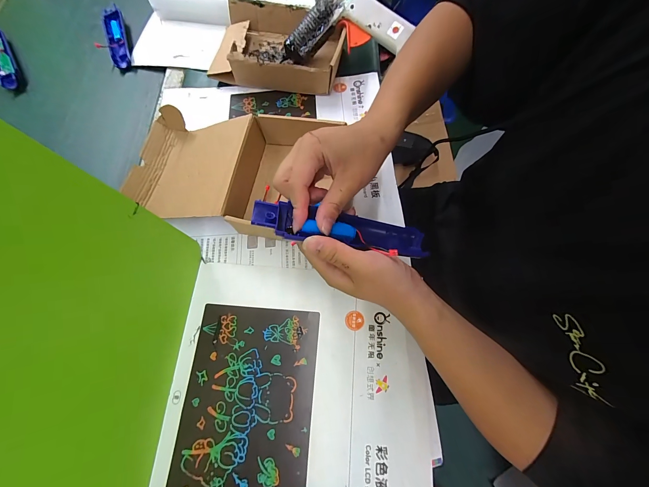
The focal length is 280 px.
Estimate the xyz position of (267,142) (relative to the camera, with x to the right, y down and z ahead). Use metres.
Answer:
(-0.090, -0.158, 0.433)

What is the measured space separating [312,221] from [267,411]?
219 millimetres

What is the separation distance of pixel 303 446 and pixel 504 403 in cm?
20.1

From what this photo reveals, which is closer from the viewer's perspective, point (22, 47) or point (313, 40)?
point (313, 40)

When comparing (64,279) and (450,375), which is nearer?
(450,375)

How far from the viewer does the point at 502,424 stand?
0.807ft

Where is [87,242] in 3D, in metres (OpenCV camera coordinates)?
(-0.320, -0.001, 0.376)

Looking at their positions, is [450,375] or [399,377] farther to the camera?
[399,377]

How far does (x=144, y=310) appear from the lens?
0.398 meters

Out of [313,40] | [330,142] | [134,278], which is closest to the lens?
[330,142]

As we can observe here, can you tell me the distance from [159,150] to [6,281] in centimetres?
24.2

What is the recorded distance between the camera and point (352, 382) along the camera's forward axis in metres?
0.314

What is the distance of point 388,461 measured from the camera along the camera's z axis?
11.26 inches

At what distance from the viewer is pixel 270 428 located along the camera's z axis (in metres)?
0.303

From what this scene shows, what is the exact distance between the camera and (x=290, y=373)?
0.322 m

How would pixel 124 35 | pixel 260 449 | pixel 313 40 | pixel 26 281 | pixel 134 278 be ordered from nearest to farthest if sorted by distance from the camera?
pixel 260 449
pixel 26 281
pixel 134 278
pixel 313 40
pixel 124 35

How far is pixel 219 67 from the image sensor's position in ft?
1.500

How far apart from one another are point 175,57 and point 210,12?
0.343 feet

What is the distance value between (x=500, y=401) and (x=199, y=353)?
0.317m

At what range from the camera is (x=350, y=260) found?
0.755ft

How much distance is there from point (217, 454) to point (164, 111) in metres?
0.455

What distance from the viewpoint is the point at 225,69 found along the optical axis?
0.455 metres

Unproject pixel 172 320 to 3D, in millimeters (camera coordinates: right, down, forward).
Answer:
(-223, 113, 408)
